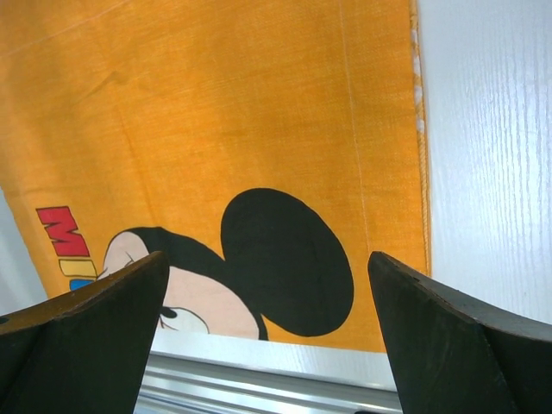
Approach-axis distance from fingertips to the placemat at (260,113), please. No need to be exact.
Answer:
Approx. 17 cm.
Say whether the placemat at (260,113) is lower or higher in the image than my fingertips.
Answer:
Higher.
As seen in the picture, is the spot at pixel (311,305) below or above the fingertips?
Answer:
Below.
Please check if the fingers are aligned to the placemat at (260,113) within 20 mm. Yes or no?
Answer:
No.
